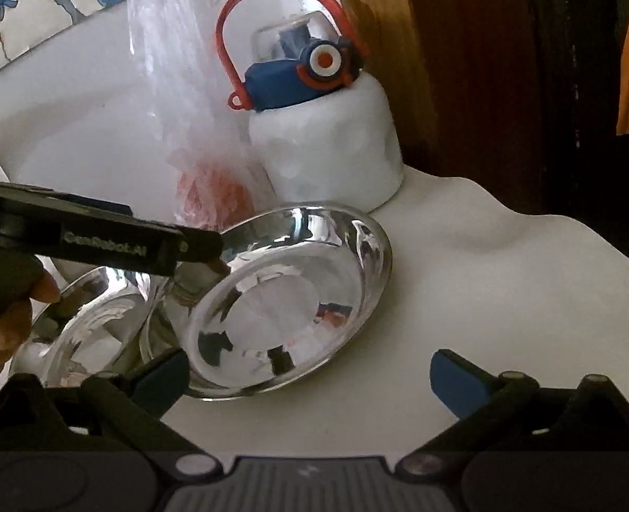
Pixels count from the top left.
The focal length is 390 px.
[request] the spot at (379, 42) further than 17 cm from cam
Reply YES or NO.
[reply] YES.
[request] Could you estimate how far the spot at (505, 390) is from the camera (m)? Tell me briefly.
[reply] The depth of the spot at (505, 390) is 0.079 m.
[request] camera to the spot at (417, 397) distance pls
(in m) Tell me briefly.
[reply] The camera sees the spot at (417, 397) at a depth of 0.173 m.
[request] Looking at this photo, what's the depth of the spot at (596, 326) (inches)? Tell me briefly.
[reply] The depth of the spot at (596, 326) is 6.3 in.
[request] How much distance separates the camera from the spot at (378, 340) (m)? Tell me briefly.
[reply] The distance from the camera to the spot at (378, 340) is 0.208 m.
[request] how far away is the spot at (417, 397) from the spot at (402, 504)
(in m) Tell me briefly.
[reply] Measured point to point, the spot at (402, 504) and the spot at (417, 397) are 0.137 m apart.
